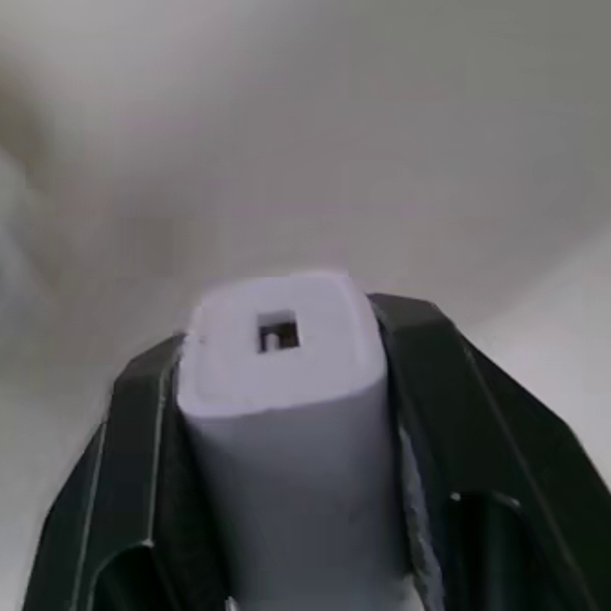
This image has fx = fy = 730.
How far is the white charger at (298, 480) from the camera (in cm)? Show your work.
True size ≈ 2.0 cm
Edges: (207, 494), (397, 466)
Size in pixels = √((397 − 207)² + (494 − 466)²) = 192 px
Distance = focal length × true size / size in pixels = 730 × 2.0 / 192 = 7.6 cm
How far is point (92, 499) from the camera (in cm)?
6.5
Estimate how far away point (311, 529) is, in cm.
7.6
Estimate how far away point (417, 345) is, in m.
0.075
